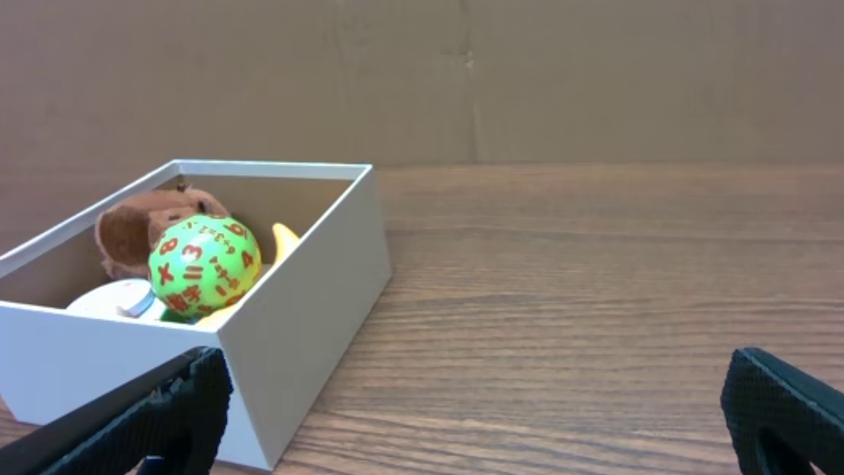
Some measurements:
Question: Left or right of the gripper: the green ball?
Answer: Left.

Question: The gripper needs to line up with the box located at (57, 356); what side-to-side move does that take?
Answer: Left 8.6in.

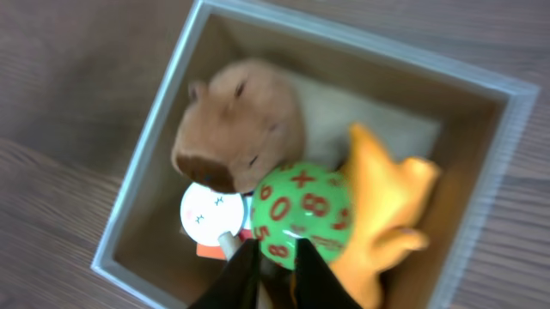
Question: Left or right of the gripper: the green ball?
Answer: Right.

Question: The gripper needs to line up with the orange toy; what side-to-side move does that take?
Answer: Right 3.0in.

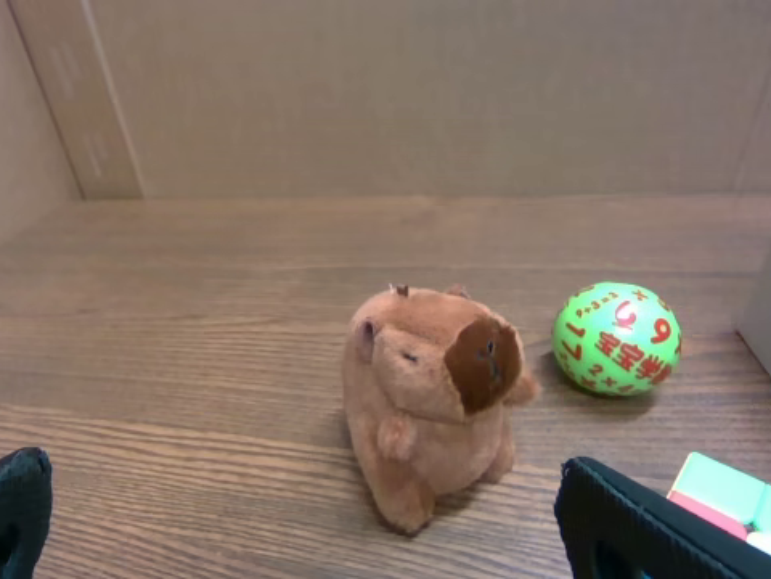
Question: Left or right of the gripper: the green ball?
Answer: Right.

Question: The gripper needs to line up with the brown plush animal; what side-to-side move does that take?
Answer: Right 2.1in.

